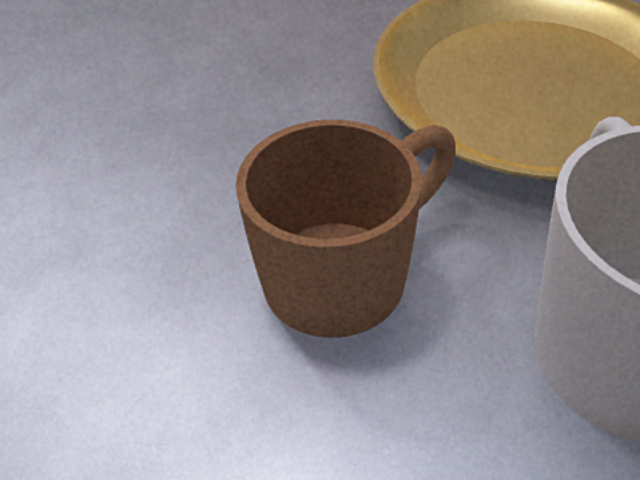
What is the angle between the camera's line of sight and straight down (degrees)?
about 43 deg
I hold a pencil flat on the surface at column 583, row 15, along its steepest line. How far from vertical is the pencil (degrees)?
about 61 deg
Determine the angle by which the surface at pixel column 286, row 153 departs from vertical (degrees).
about 3 deg
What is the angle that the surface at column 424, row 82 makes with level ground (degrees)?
about 0 deg
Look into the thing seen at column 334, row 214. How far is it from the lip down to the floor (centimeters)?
about 5.9 cm
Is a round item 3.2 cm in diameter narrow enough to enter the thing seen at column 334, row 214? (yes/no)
yes
